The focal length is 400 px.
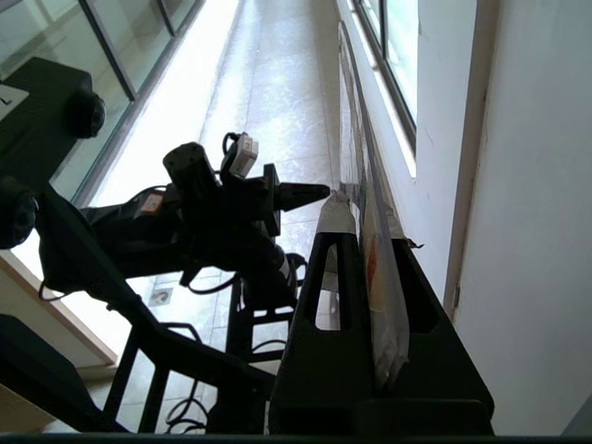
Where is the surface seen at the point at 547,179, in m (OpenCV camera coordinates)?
(0.340, -0.058, 0.516)

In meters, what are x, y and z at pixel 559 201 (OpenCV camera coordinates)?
(0.344, -0.026, 0.496)

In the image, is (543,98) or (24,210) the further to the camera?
(543,98)

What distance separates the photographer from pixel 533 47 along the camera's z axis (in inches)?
19.70

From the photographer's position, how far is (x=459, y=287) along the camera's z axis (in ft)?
3.48

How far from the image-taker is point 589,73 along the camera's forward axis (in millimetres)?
400

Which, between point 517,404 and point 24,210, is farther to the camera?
point 517,404

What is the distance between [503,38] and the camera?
0.57 m

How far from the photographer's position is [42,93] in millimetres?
142

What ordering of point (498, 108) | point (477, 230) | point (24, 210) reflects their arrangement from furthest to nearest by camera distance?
point (477, 230)
point (498, 108)
point (24, 210)

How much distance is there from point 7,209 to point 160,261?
18.18 inches

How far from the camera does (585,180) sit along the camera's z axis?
0.43 m

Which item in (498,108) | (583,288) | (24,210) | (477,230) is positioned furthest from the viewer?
(477,230)

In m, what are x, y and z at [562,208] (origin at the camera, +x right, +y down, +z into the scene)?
(0.345, -0.018, 0.491)

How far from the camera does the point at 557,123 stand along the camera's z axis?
47.3 centimetres

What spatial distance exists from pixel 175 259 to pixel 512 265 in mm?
555

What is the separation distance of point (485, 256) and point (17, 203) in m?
0.84

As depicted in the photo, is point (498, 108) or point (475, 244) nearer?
point (498, 108)

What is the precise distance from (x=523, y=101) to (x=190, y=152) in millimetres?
463

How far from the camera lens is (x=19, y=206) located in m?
0.12

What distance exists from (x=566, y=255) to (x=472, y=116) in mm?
330

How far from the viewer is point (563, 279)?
20.11 inches

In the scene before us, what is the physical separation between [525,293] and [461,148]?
300mm
